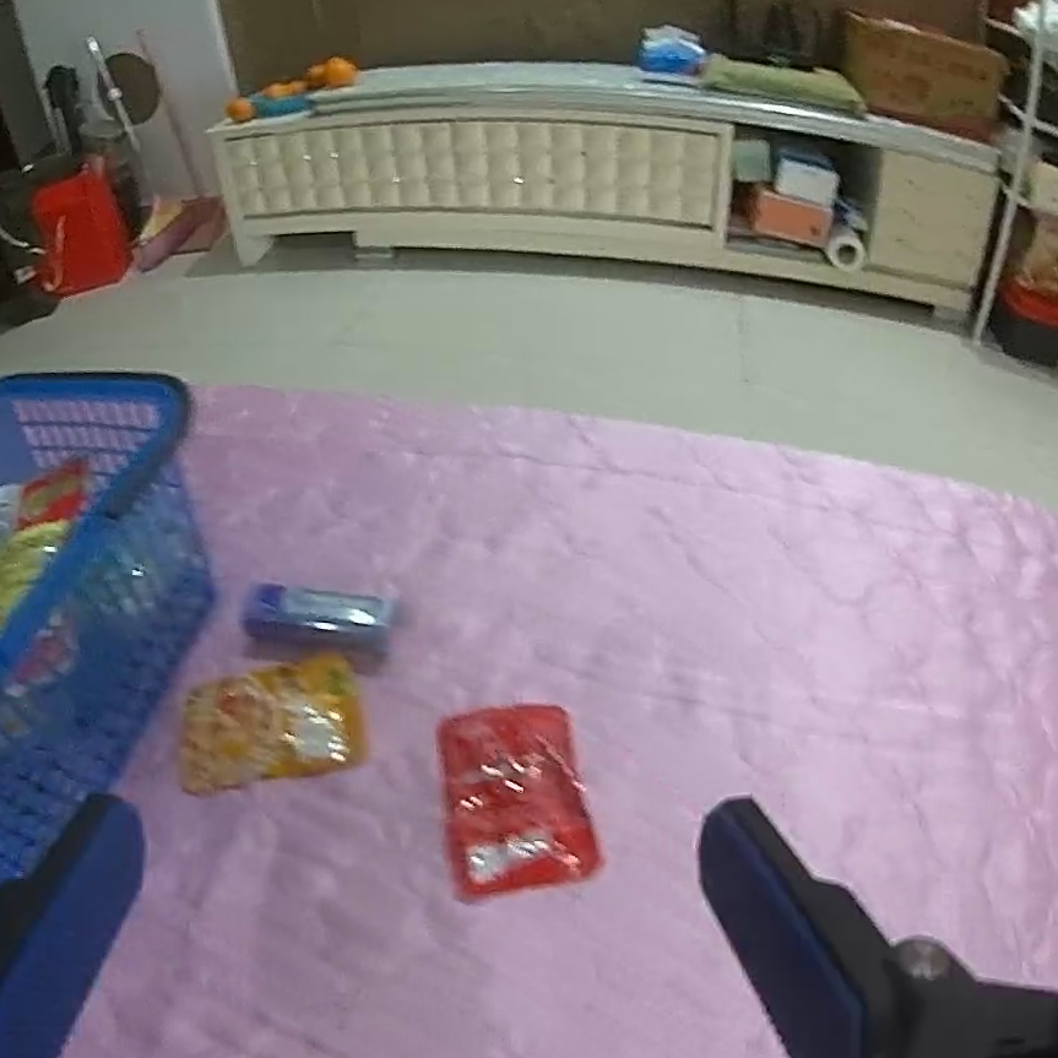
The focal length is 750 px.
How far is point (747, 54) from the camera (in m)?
1.106
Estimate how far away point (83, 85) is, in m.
1.505
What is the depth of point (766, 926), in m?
0.081
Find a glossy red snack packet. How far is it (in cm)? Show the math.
Location: (515, 810)
Edges: (447, 810), (580, 786)
Span in pixels = √((580 − 447)² + (810 − 786)²) = 135 px
True span ≈ 5.3 cm
Distance = focal length × true span ÷ span in pixels = 750 × 5.3 ÷ 135 = 29.4 cm
